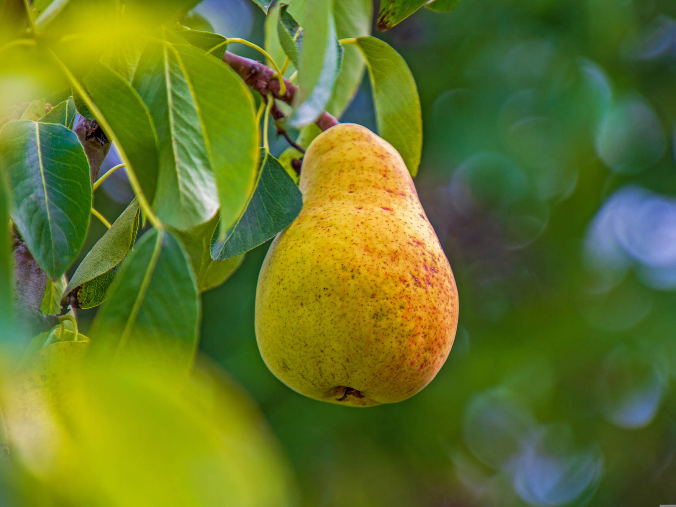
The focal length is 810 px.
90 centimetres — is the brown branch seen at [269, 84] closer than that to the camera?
Yes.

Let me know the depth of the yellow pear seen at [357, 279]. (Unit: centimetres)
29.9 centimetres from the camera.

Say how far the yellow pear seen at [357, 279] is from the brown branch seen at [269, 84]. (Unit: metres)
0.114 metres

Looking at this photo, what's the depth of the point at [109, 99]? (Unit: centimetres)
I'd say 25.5 centimetres.

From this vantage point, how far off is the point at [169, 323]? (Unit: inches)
Its depth is about 8.7 inches.

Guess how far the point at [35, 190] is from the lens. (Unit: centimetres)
26.4 centimetres.

